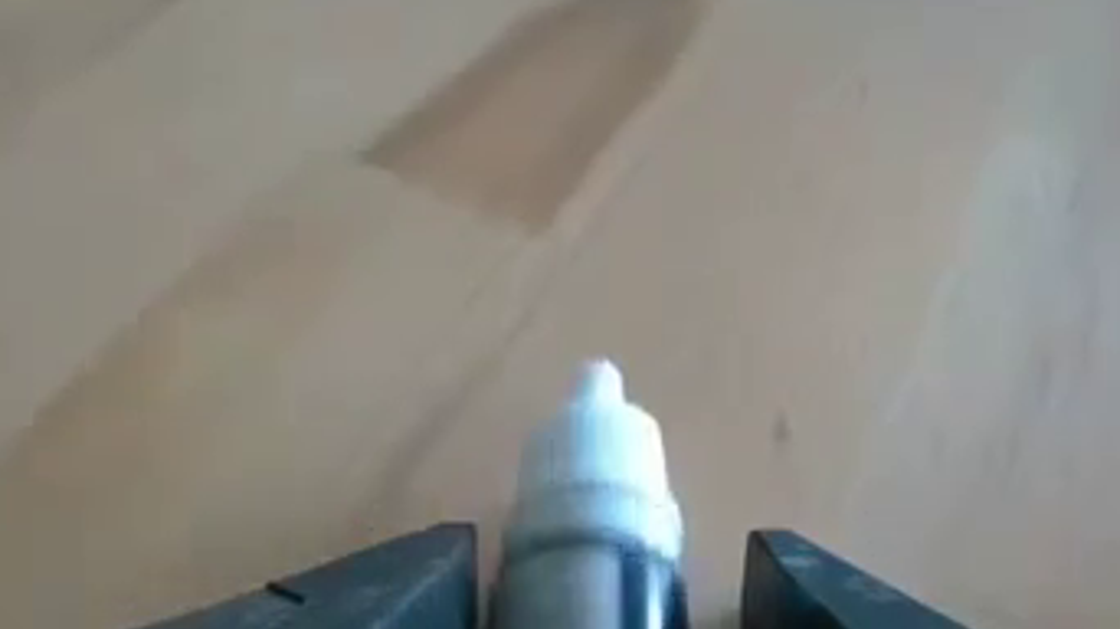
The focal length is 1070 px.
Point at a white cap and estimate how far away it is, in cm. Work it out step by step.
Pixel: (594, 489)
Endpoints: (522, 455), (662, 461)
Size in pixels = √((662 − 522)² + (461 − 455)²) = 140 px
Real size ≈ 1.5 cm
Depth = focal length × real size / size in pixels = 1070 × 1.5 / 140 = 11.5 cm
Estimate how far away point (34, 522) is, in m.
0.122
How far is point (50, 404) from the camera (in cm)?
13.3
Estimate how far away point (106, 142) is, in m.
0.165
